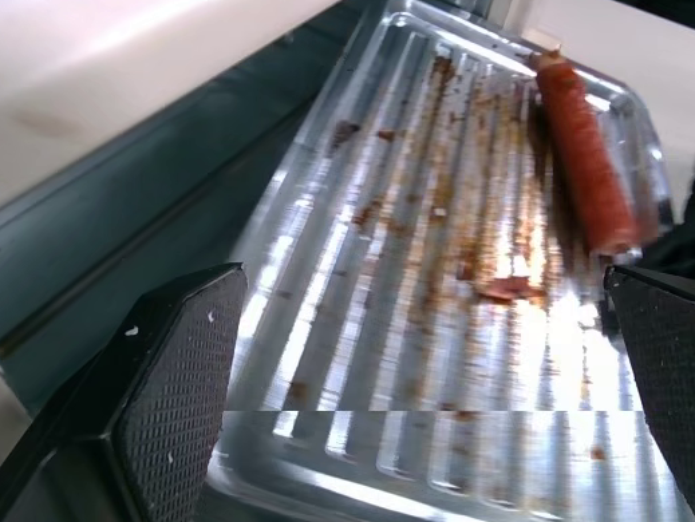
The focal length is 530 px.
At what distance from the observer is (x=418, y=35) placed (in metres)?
0.259

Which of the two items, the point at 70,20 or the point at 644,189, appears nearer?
the point at 70,20

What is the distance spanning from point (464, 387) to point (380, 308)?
33 millimetres

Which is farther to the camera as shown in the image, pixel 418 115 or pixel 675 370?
pixel 418 115

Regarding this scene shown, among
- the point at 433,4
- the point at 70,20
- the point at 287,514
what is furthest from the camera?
the point at 433,4

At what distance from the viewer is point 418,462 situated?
13.4cm

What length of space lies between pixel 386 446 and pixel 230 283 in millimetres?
66

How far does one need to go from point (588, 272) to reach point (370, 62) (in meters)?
0.130

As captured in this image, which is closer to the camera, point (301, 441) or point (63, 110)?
point (63, 110)

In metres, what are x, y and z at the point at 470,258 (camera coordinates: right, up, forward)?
(0.043, 0.001, 0.183)

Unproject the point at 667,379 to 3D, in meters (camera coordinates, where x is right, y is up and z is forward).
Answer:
(0.050, -0.019, 0.080)

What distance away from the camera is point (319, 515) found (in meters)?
0.119

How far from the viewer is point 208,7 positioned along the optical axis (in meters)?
0.079

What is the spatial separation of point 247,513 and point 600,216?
0.500 feet

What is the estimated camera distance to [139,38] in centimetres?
7.1

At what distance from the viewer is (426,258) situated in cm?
17.8

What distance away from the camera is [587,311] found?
18.1 cm

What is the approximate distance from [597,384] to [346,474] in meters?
0.087

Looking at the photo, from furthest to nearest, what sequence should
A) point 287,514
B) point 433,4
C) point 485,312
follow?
point 433,4
point 485,312
point 287,514

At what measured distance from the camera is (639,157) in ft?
0.766

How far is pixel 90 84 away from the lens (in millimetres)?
67

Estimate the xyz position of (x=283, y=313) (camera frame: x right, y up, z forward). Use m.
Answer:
(-0.018, -0.015, 0.149)

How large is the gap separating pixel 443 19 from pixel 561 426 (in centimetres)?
20.0
